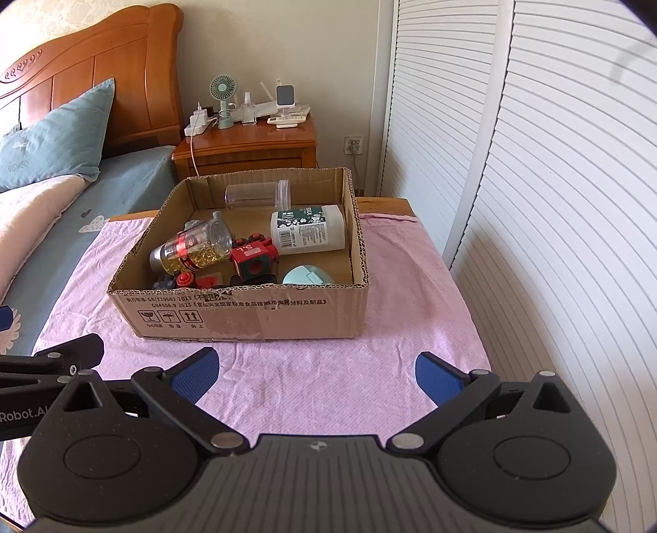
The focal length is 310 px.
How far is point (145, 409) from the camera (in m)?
0.075
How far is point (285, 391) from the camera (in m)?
0.266
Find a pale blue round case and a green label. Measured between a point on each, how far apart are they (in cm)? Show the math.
Pale blue round case: pixel (307, 276), depth ≈ 31.4 cm
Green label: pixel (307, 231), depth ≈ 33.6 cm
Gap in the image plane ≈ 4.9 cm
Depth gap = 33.6 − 31.4 = 2.2 cm
Straight-line distance = √(gap in the image plane² + depth gap²) = √(4.9² + 2.2²) = 5.4 cm
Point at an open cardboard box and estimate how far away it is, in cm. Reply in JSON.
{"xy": [254, 313], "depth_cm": 26.9}
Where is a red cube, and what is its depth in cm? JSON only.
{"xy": [252, 260], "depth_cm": 31.6}
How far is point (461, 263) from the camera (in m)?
0.657
